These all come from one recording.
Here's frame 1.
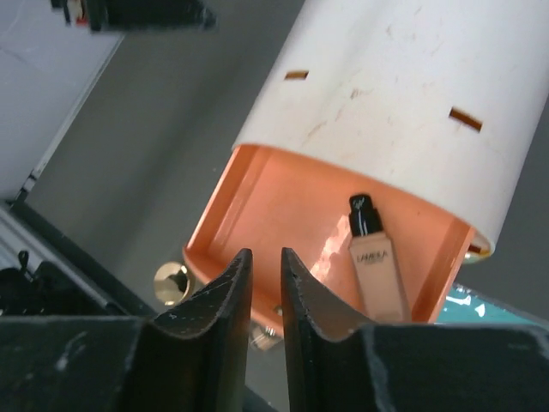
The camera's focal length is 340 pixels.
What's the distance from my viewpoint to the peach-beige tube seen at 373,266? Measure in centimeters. about 23.5 cm
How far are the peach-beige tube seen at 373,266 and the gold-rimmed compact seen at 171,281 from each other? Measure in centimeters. about 30.5 cm
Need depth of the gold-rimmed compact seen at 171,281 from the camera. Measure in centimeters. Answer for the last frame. about 45.0 cm
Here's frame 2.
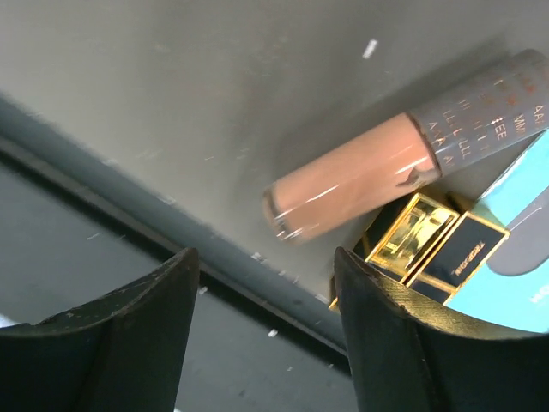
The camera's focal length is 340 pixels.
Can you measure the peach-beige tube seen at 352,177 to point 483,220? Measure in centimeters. about 6.2 cm
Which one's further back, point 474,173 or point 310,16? point 474,173
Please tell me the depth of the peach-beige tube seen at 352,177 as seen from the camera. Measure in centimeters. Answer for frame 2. about 13.3 cm
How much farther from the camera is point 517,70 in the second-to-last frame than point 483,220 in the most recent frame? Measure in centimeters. 6.9 cm
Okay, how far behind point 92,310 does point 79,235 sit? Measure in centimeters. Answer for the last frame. about 11.9 cm
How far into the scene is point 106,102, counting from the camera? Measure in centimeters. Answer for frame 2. about 16.1 cm
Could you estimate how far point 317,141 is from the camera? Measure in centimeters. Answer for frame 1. about 21.3 cm
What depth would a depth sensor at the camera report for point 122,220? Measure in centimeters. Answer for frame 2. about 20.2 cm
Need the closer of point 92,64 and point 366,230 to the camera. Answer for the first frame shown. point 366,230
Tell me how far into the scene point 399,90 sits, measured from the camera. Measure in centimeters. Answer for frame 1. about 20.6 cm
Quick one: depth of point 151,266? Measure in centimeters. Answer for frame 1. about 51.6 cm
